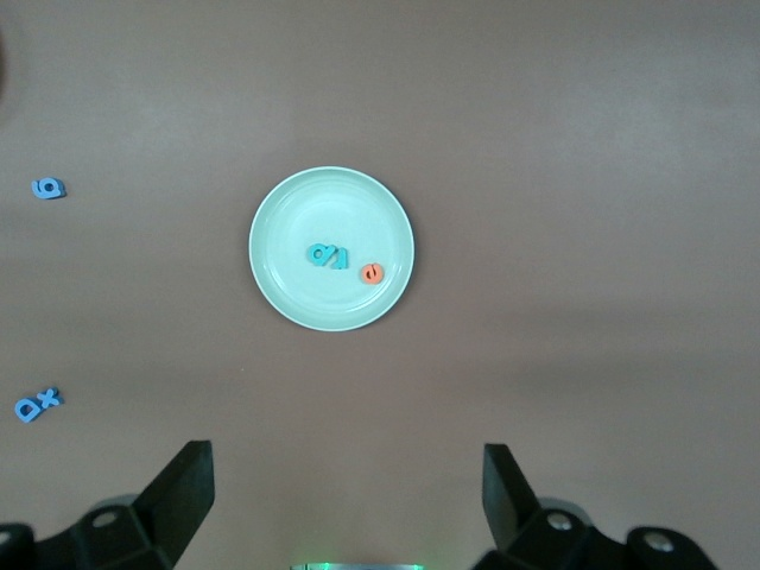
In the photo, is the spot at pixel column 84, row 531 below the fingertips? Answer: Yes.
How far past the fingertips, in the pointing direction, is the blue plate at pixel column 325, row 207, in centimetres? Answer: 41.4 centimetres more.
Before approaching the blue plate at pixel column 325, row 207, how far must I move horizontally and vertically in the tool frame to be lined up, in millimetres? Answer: You'd move 55 millimetres left and 110 millimetres up.
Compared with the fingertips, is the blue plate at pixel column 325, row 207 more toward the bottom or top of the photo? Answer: The blue plate at pixel column 325, row 207 is closer to the top edge than the fingertips.
